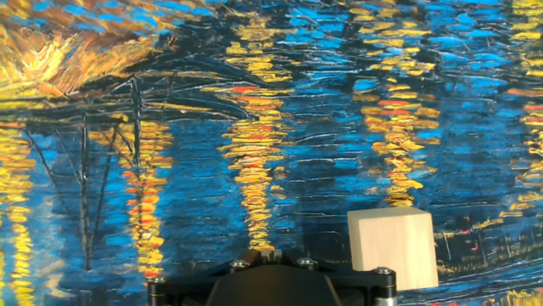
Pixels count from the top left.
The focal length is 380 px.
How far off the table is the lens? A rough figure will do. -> 38 cm
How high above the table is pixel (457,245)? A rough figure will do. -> 0 cm
